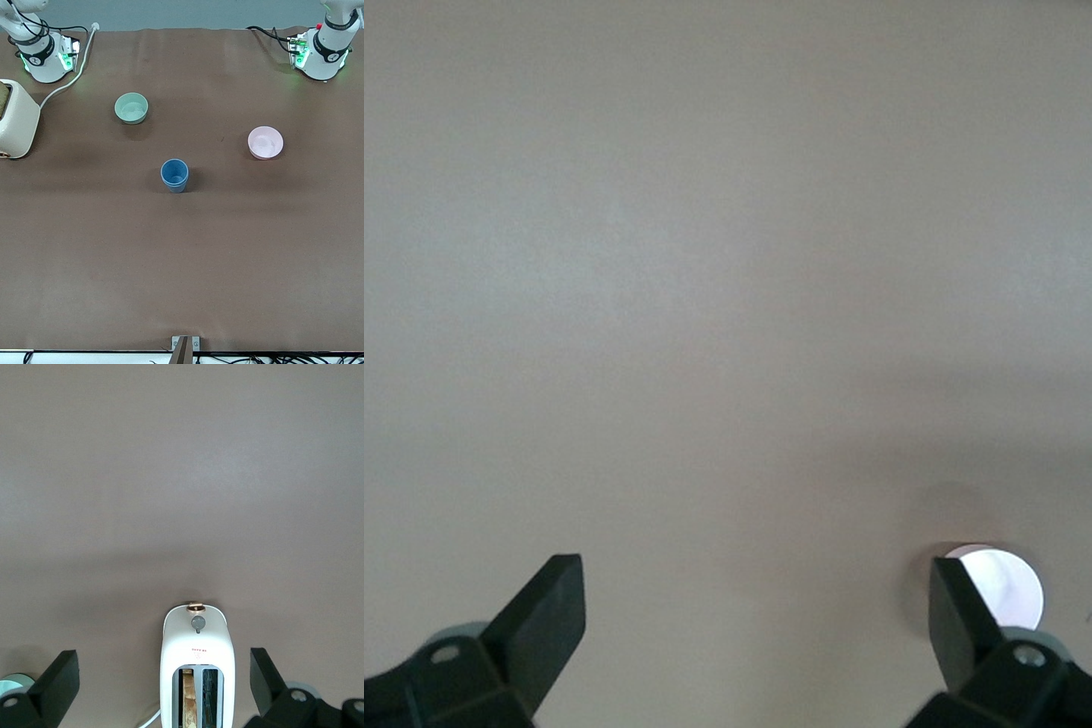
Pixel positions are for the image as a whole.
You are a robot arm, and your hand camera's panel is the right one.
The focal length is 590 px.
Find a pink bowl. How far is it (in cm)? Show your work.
Location: (1004, 587)
Edges: (980, 549), (1037, 625)
Span in pixels = √((1037 - 980)² + (625 - 549)²) = 95 px
Real span ≈ 10.4 cm
Distance from the camera = focal length × real span / span in pixels = 590 × 10.4 / 95 = 64.6 cm
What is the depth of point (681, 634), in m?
0.652
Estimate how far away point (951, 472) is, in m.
0.641
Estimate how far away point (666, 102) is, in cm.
59.4
